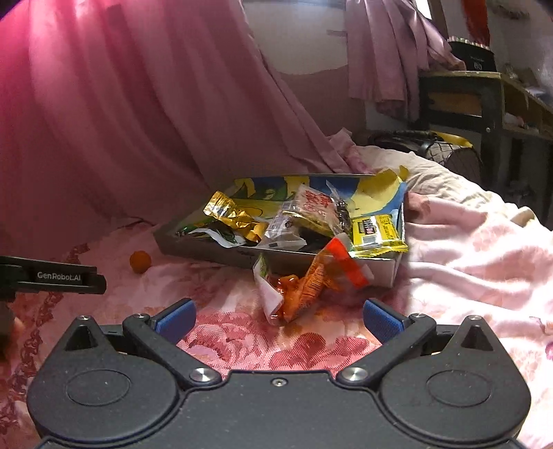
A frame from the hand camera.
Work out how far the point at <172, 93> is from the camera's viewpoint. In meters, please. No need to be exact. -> 0.48 m
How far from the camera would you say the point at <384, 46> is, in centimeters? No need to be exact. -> 57 cm
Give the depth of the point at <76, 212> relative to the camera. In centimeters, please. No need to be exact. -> 50 cm
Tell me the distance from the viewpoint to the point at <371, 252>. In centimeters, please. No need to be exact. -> 24 cm
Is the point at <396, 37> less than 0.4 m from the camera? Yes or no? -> No
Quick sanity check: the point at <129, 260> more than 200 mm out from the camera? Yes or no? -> Yes
